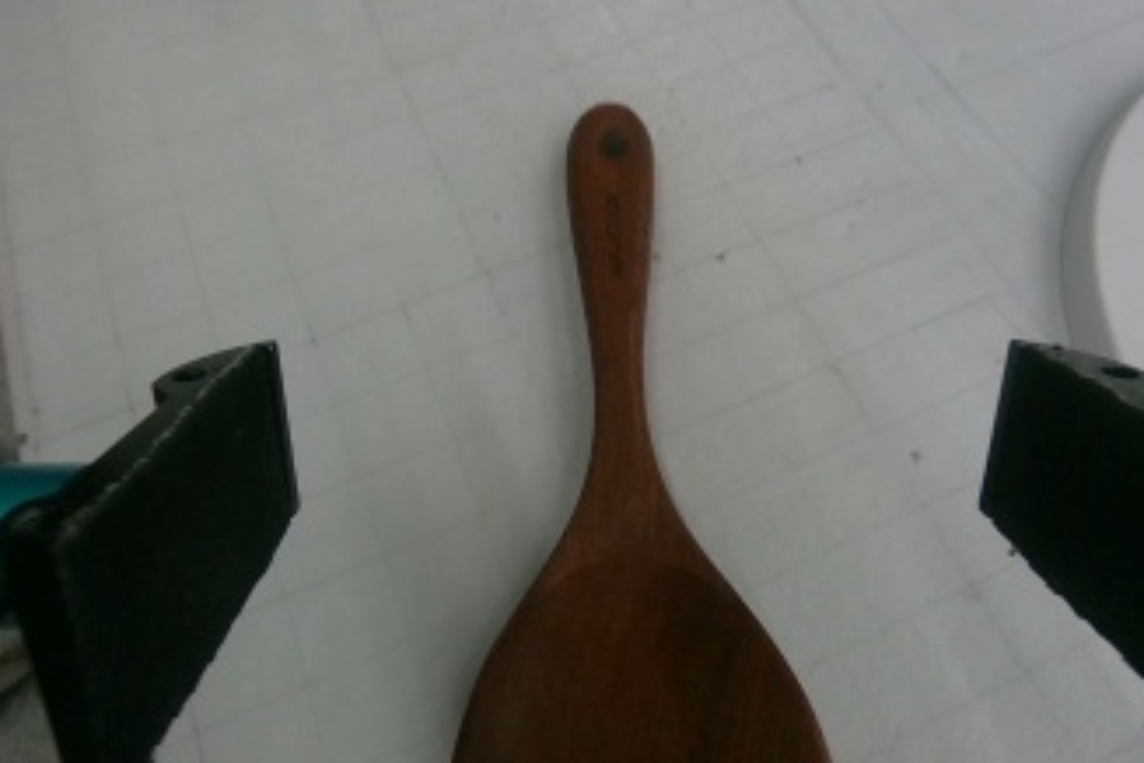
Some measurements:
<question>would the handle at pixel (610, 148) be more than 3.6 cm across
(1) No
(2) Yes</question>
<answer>1</answer>
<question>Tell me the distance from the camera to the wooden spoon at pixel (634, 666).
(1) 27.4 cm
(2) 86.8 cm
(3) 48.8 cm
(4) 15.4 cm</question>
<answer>4</answer>
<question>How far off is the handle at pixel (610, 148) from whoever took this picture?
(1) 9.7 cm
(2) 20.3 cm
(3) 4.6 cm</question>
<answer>2</answer>
